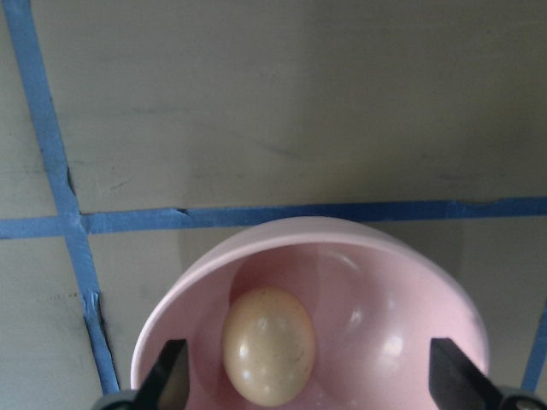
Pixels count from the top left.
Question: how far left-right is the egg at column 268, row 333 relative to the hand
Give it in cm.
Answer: Best guess: 1.5 centimeters to the left.

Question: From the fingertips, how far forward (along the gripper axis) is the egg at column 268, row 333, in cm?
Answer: 0.9 centimeters along the approach axis.

